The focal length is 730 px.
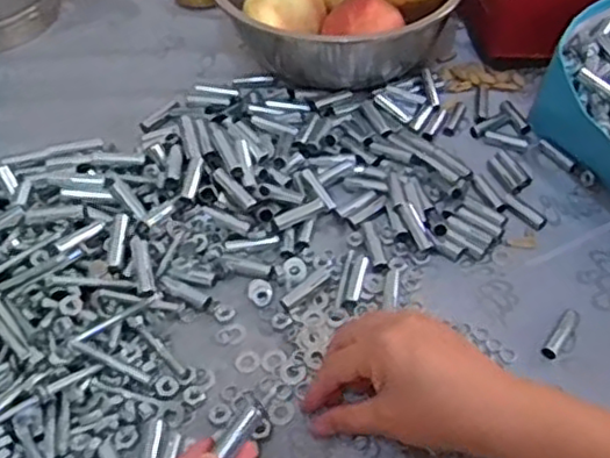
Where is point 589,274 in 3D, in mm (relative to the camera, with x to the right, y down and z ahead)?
(214, 36, 529)

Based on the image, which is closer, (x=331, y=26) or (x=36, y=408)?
(x=36, y=408)

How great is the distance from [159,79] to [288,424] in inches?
15.03

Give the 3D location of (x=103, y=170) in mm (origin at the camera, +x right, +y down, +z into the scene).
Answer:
(-150, -46, 592)

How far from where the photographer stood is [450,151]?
2.033ft

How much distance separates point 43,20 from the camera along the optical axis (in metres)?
0.794

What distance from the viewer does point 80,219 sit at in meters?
0.560

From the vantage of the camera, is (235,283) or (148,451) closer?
(148,451)

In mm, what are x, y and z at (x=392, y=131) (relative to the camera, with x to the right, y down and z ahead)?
(77, -86, 639)

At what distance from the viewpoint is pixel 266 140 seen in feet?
2.003

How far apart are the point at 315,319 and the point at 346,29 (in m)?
0.274

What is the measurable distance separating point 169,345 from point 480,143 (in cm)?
30.5

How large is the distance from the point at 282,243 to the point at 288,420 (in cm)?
13.8

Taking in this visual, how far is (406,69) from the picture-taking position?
684 mm

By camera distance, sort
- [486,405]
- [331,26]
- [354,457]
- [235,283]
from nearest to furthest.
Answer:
[486,405]
[354,457]
[235,283]
[331,26]

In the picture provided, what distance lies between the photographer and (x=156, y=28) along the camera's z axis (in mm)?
779

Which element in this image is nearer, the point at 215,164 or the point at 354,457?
the point at 354,457

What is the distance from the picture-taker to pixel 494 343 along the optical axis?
0.496m

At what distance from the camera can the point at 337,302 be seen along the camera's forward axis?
0.526m

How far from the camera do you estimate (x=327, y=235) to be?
0.574 metres

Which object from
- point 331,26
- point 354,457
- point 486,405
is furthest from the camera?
point 331,26

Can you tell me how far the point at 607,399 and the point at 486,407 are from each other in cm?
12.1
